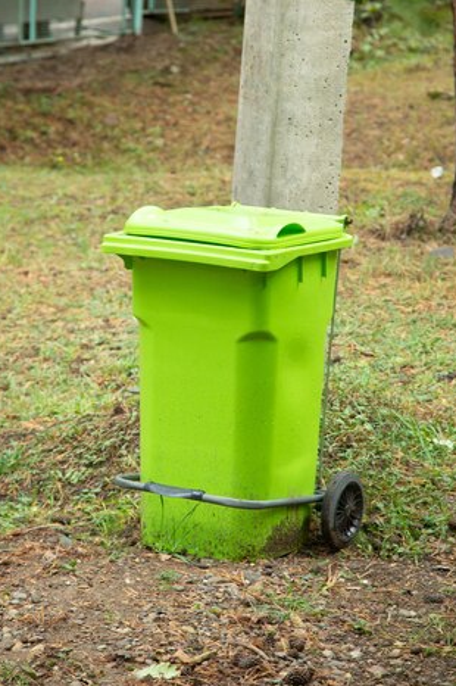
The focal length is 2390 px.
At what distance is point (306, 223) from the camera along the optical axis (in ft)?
25.2

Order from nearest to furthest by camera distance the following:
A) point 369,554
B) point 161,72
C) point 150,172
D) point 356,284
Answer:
1. point 369,554
2. point 356,284
3. point 150,172
4. point 161,72

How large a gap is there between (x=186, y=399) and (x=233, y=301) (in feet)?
1.38

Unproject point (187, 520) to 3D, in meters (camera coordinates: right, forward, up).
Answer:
(-0.13, 7.85, -0.58)

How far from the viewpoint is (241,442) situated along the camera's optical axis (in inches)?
298

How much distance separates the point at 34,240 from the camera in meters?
17.4

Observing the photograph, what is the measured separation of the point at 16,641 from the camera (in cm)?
676

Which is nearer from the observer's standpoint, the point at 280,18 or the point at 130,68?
the point at 280,18

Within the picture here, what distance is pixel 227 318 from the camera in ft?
24.4

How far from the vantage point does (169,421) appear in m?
7.72

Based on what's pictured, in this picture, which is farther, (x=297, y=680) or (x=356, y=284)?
(x=356, y=284)

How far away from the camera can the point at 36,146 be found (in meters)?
24.2

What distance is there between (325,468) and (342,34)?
1711 millimetres

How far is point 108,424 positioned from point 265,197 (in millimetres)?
1227

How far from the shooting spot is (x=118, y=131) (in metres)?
25.3

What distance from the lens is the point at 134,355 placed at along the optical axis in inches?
474

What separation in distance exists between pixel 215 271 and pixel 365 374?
11.5 ft

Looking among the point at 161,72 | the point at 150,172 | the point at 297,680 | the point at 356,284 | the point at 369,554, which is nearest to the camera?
the point at 297,680

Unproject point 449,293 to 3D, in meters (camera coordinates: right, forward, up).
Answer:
(1.26, 13.57, 0.28)

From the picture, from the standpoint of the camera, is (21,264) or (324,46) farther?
(21,264)

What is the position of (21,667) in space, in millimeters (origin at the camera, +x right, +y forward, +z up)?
(-559, 6462, -877)

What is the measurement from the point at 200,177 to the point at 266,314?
561 inches

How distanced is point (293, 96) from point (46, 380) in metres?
2.97
